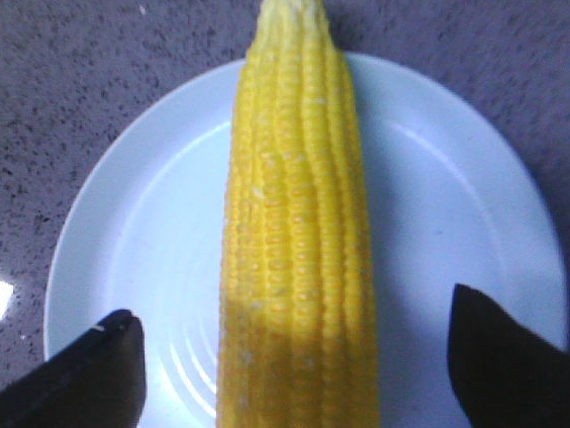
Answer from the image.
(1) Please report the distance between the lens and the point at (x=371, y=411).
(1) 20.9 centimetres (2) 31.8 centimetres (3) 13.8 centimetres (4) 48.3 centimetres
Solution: 3
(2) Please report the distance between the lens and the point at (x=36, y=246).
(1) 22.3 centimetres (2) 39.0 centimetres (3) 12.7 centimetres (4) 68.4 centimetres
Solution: 1
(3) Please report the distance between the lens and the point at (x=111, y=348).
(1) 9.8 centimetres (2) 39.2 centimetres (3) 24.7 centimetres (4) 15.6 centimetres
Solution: 1
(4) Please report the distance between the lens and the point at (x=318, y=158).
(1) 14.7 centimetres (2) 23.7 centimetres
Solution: 1
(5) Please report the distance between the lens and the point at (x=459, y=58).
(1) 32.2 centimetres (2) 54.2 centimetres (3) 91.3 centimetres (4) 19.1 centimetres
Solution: 4
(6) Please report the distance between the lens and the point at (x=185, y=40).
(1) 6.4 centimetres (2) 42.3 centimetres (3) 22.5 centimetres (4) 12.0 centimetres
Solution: 3
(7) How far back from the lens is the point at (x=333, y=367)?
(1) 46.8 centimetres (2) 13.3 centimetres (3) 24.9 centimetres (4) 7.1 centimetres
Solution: 2
